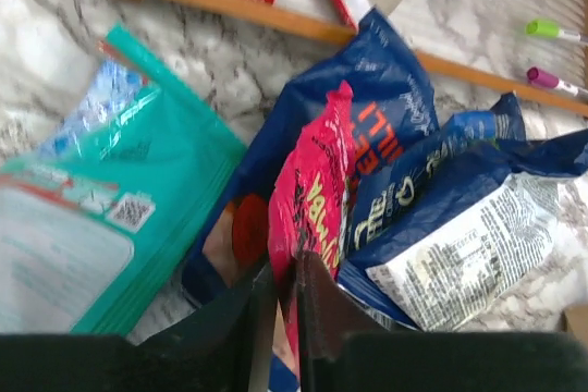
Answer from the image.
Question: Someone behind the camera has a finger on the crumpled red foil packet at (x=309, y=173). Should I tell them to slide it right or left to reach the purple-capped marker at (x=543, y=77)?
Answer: right

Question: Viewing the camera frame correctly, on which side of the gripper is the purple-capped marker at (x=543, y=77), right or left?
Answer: right

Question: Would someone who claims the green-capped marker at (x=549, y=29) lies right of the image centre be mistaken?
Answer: no

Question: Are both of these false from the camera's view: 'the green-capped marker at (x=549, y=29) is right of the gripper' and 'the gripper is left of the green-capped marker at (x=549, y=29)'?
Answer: no

